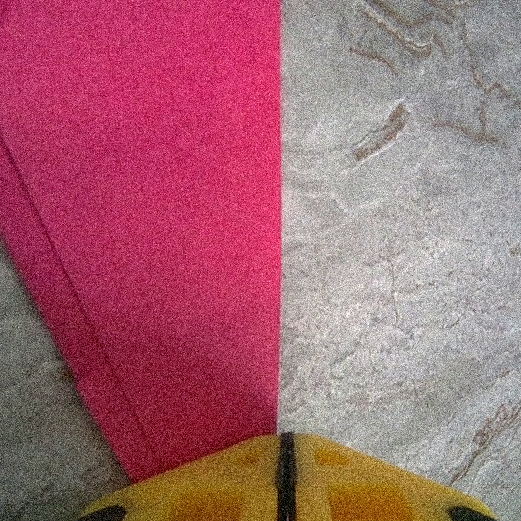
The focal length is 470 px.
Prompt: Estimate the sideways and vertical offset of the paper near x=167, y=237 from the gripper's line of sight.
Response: Shift 19 mm left and 47 mm up.

